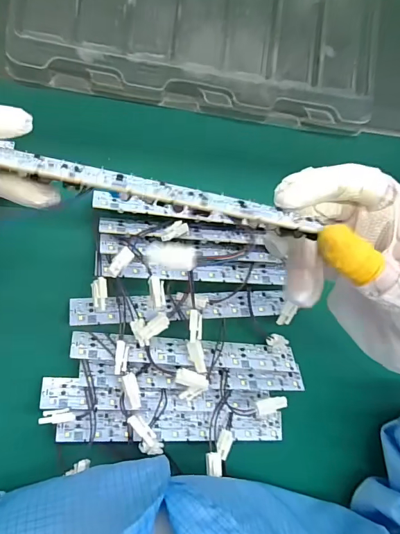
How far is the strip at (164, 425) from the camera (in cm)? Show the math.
Edge pixels: (54, 427), (282, 425)
Physical size ≈ 19.1 cm
Apparent size = √((282 - 54)² + (427 - 425)²) = 228 px
Focal length ≈ 390 px
Depth = focal length × physical size / apparent size = 390 × 19.1 / 228 = 32.7 cm
